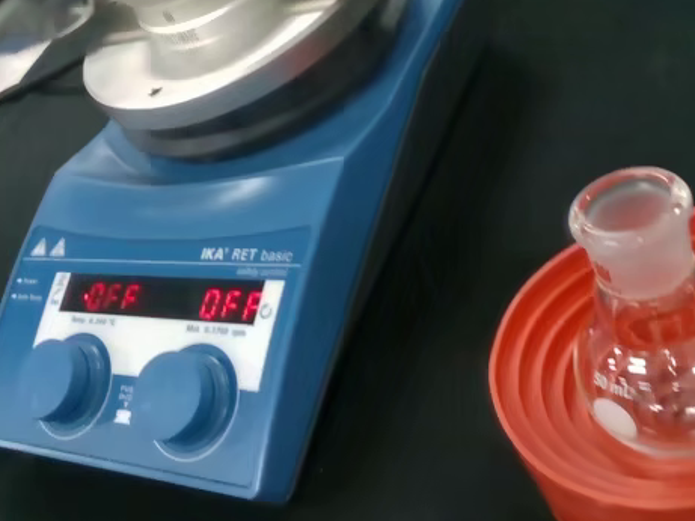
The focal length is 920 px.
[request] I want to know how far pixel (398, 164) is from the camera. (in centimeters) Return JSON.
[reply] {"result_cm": 35.8}
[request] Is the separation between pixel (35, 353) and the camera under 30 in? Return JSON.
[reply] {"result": true}
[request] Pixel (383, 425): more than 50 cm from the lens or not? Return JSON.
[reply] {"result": false}
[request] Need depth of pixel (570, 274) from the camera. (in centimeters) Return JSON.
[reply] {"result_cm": 27.3}
